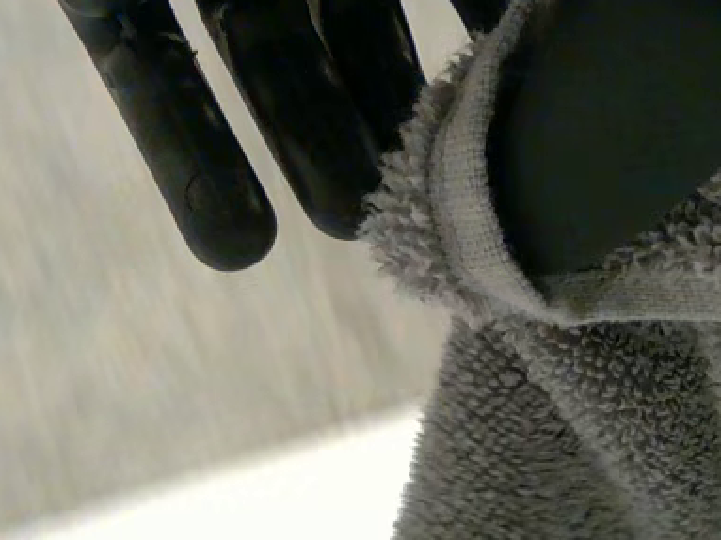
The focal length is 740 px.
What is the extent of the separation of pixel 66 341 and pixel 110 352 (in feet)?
0.11

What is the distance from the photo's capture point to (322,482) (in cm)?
64.3

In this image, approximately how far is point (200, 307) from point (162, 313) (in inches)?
1.19

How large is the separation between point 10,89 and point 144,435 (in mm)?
297

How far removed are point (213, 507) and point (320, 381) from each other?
137mm

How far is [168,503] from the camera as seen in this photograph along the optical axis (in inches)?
25.55

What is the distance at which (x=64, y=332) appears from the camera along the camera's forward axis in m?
0.62

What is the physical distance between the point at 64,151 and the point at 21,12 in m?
0.11

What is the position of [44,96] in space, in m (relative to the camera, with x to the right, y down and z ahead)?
(-0.245, -0.136, 0.599)

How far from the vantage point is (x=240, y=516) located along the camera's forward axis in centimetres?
63.1

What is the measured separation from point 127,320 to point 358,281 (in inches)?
7.75

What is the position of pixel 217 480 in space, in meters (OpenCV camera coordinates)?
(-0.122, 0.182, 0.662)

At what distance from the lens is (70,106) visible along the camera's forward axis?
0.60 metres

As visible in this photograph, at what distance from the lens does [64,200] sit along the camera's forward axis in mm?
611

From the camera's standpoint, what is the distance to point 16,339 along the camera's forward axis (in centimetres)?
61.4

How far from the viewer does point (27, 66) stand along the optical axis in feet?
1.95

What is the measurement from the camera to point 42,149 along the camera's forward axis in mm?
603

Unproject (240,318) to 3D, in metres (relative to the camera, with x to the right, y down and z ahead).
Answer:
(-0.102, 0.042, 0.654)
